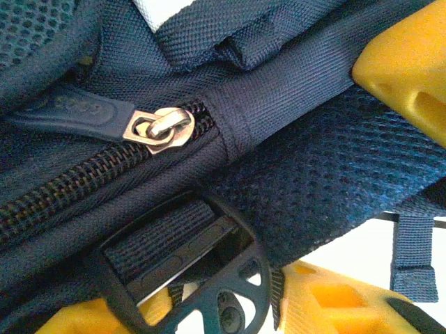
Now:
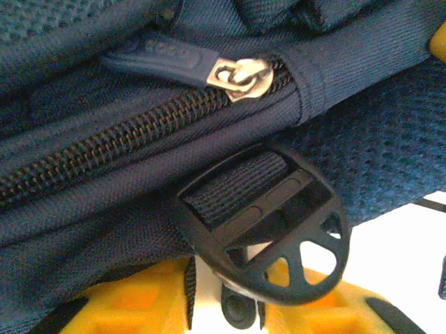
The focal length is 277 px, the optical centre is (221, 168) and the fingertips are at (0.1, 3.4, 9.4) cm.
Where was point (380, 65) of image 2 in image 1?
[304, 98]
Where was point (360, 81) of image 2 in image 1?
[285, 116]
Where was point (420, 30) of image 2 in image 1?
[340, 61]
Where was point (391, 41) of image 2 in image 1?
[312, 74]
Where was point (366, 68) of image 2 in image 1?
[290, 103]
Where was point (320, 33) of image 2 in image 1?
[245, 71]
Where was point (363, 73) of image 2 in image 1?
[287, 108]
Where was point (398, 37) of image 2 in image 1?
[318, 69]
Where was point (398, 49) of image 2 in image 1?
[320, 81]
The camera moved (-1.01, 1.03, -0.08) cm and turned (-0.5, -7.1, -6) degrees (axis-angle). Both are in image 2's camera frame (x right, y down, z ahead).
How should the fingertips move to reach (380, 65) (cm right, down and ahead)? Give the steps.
Same point in image 1: (304, 98)
Lens distortion: small
With the camera's turn undone = (304, 98) rotated by (0.5, 7.1, 6) degrees = (351, 103)
Shift in y = 103 - 65 = 38 px
Pixels from centre = 103 - 168 = -65 px
Depth = (focal length * move down - pixels from centre * move ahead) / shift = (277 * 1.03 - (-65) * (-0.08)) / 38 = (285.31 - 5.2) / 38 = 280.11 / 38 = 7.4 cm
Right of the camera = (x - centre x) * depth / focal length = (380 - 221) * 7.4 / 277 = 4.2 cm
Down from the camera = (y - centre y) * depth / focal length = (65 - 168) * 7.4 / 277 = -2.8 cm
From the fingertips = (right, down, depth) - fingertips = (4.2, -2.8, 7.4) - (0.1, 3.4, 9.4) = (4.1, -6.2, -2.0) cm
If I closed now, would that point be between the fingertips? no
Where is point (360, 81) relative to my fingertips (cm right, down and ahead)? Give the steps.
Same point in image 1: (285, 116)
Lens distortion: small
With the camera's turn undone = (285, 116) rotated by (0.5, 7.1, 6) degrees = (328, 121)
Shift in y = 121 - 81 = 40 px
Pixels from centre = 121 - 168 = -47 px
Depth = (focal length * move down - pixels from centre * move ahead) / shift = (277 * 1.03 - (-47) * (-0.08)) / 40 = (285.31 - 3.76) / 40 = 281.55 / 40 = 7.0 cm
Right of the camera = (x - centre x) * depth / focal length = (360 - 221) * 7.0 / 277 = 3.5 cm
Down from the camera = (y - centre y) * depth / focal length = (81 - 168) * 7.0 / 277 = -2.2 cm
From the fingertips = (right, down, depth) - fingertips = (3.5, -2.2, 7.0) - (0.1, 3.4, 9.4) = (3.4, -5.6, -2.4) cm
If I closed now, would that point be between the fingertips? no
